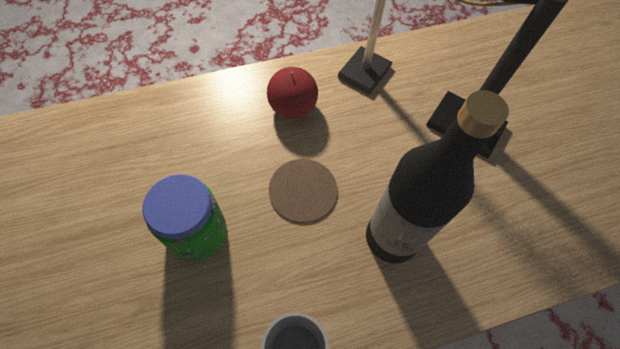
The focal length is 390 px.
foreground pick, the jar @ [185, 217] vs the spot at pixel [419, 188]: The spot at pixel [419, 188].
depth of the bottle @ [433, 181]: 34 cm.
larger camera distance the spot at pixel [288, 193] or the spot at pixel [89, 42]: The spot at pixel [89, 42].
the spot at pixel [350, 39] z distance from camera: 156 cm.
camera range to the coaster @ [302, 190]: 56 cm.
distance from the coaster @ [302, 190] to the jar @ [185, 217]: 18 cm.
